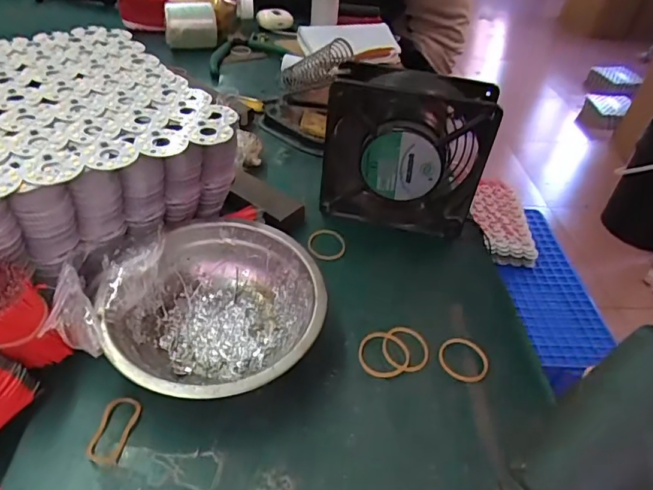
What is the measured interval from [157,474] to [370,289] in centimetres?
18.6

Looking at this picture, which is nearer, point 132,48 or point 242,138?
point 132,48

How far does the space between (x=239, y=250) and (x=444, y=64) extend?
109.1cm

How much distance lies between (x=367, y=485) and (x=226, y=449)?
7.6 centimetres

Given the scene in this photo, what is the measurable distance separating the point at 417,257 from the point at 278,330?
0.461 ft

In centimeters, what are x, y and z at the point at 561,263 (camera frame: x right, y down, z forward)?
(55.0, 4.4, 112.8)

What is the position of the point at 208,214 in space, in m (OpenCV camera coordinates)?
(-0.094, -0.024, 0.384)

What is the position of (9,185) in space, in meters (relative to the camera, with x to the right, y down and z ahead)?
(-0.164, -0.030, 0.248)

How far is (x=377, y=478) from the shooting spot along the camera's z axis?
25.2 cm

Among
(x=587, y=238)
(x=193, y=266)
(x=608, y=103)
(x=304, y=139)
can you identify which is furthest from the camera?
(x=608, y=103)

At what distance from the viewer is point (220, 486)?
0.791 feet

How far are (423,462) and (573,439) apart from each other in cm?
11.0

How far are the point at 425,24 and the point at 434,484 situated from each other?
3.342 feet

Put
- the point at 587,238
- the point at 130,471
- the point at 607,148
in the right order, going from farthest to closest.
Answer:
the point at 607,148 > the point at 587,238 > the point at 130,471

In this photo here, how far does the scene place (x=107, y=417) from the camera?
0.261 m

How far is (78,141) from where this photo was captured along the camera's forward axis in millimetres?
285

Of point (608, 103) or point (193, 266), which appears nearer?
point (193, 266)

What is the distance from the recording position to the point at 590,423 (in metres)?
0.169

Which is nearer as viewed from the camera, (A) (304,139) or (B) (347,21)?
(A) (304,139)

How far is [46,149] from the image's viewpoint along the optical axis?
0.276m

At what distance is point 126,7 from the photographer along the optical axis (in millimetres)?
663

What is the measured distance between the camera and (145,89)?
1.129 ft

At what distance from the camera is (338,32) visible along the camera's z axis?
697mm
